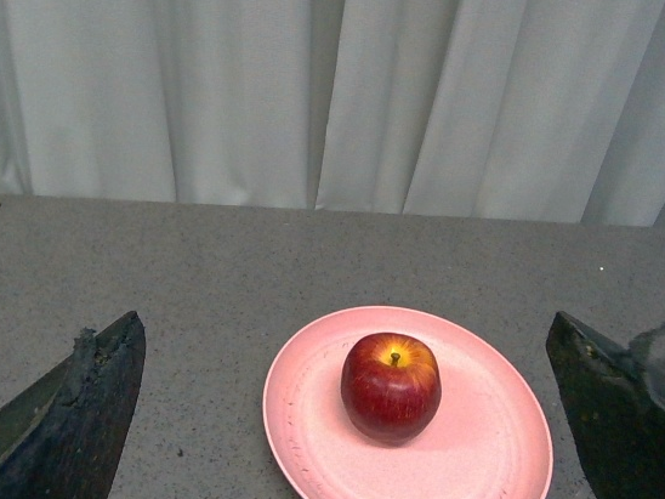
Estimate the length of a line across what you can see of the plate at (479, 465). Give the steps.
True size ≈ 22.5 cm
Edges: (263, 414), (543, 414)
Size in pixels = 543 - 263 = 280 px
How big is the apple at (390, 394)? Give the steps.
True size ≈ 8.2 cm
Edges: (390, 333), (390, 443)
Size in pixels = 443 - 333 = 110 px
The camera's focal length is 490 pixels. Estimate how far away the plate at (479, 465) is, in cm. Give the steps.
Depth = focal length · true size / size in pixels = 490 · 22.5 / 280 = 39.4 cm
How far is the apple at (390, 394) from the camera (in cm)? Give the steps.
Depth = focal length · true size / size in pixels = 490 · 8.2 / 110 = 36.5 cm
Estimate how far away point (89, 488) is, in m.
0.078
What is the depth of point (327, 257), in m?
0.602
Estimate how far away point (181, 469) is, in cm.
36.4
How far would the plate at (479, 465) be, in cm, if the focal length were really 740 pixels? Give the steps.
Depth = focal length · true size / size in pixels = 740 · 22.5 / 280 = 59.5 cm
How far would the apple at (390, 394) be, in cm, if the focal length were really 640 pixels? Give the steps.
Depth = focal length · true size / size in pixels = 640 · 8.2 / 110 = 47.7 cm
